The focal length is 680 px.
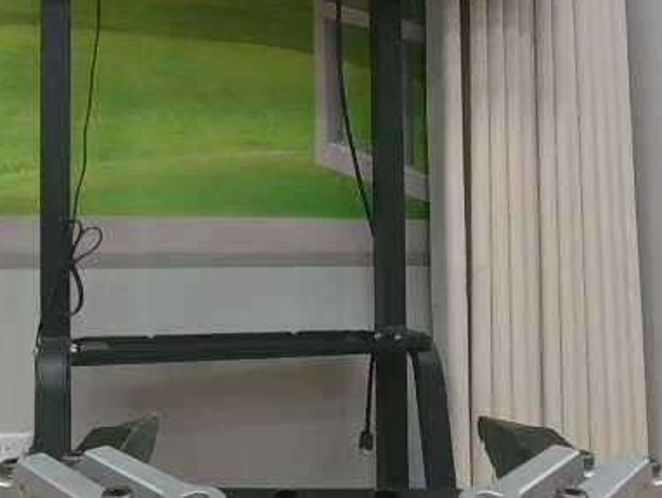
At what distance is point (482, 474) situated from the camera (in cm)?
108.6

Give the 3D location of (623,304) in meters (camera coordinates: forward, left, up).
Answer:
(1.187, -0.499, -0.096)

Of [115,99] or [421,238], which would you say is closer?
[115,99]

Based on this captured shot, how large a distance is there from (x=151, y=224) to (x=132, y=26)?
323 millimetres

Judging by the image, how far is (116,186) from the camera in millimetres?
1073

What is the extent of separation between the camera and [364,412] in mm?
1190

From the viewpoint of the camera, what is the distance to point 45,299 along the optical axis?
0.899m

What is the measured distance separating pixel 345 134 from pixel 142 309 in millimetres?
462

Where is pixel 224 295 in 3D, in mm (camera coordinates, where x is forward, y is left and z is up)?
(1121, 179, -79)

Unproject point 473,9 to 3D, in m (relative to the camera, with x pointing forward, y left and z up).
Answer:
(1.141, -0.233, 0.393)

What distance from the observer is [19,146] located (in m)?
1.027

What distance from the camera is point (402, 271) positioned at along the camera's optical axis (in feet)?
3.622

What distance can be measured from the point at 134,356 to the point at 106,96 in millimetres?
487

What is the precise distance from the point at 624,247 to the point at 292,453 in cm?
67.4

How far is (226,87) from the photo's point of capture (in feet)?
3.732

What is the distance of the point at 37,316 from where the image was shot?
1.025 m

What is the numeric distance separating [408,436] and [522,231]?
38.7cm

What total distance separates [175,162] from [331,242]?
0.299 metres

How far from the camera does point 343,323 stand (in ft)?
3.898
